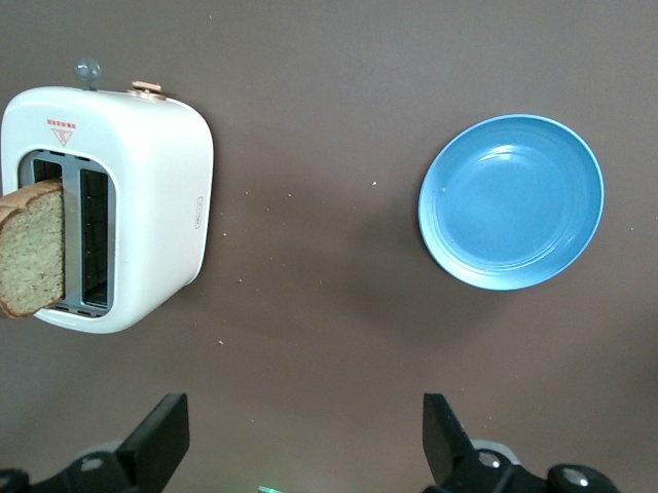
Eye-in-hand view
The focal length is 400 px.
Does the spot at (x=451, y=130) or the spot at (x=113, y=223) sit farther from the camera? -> spot at (x=451, y=130)
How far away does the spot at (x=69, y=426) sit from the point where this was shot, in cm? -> 63.3
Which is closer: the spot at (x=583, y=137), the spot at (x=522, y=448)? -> spot at (x=583, y=137)
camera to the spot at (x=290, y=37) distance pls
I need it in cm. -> 43.4
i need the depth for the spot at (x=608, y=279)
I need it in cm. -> 47.9
